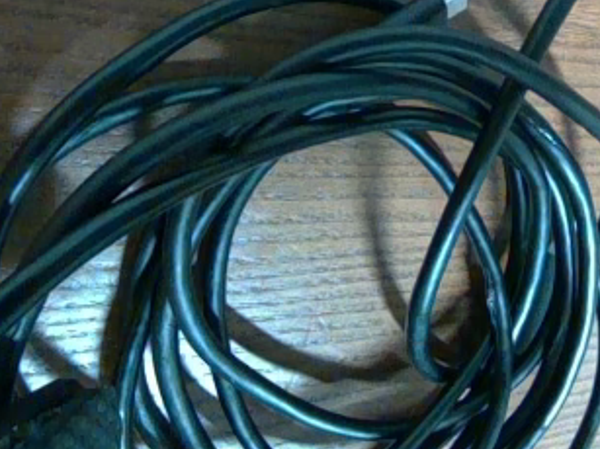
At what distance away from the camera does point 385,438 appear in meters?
0.151

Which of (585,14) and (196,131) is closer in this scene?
(196,131)

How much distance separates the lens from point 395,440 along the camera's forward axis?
15.2 centimetres

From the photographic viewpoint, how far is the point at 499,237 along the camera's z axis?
0.155 m

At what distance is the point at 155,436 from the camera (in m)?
0.132

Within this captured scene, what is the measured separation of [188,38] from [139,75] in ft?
0.035

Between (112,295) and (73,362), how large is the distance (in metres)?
0.014

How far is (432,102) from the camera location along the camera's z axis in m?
0.123

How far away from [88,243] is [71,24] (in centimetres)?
3.9

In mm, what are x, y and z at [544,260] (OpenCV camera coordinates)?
(58, 9, 143)

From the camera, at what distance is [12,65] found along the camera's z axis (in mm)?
114

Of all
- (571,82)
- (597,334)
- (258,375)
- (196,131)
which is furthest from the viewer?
(597,334)

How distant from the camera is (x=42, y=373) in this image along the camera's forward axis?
0.129 metres

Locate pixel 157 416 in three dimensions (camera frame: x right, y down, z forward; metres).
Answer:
(-0.027, 0.037, 0.132)

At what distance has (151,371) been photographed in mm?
133

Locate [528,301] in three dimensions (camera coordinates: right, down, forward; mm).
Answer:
(54, 18, 145)

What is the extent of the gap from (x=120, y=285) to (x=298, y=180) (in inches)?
1.58

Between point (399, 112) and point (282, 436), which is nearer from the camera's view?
point (399, 112)

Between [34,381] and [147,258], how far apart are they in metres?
0.031

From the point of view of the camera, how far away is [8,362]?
0.116 m

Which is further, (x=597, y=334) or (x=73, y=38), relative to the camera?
(x=597, y=334)

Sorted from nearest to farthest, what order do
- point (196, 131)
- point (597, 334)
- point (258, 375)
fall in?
1. point (196, 131)
2. point (258, 375)
3. point (597, 334)

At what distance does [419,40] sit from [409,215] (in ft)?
0.154
